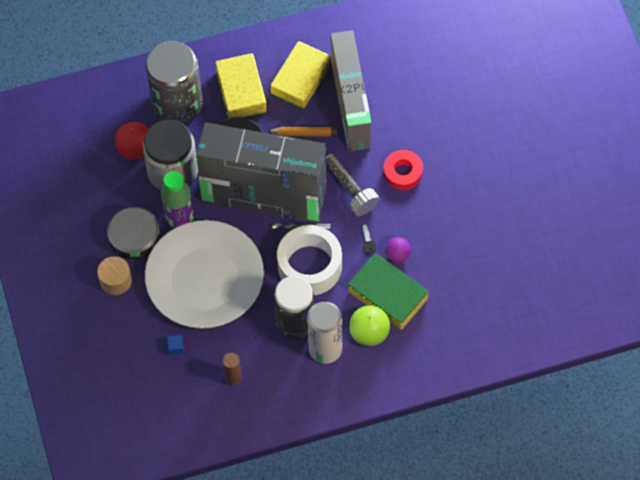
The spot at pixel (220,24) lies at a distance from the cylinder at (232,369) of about 156 cm.
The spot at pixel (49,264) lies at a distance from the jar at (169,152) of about 28 cm.
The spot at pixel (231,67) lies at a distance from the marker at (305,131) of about 17 cm.
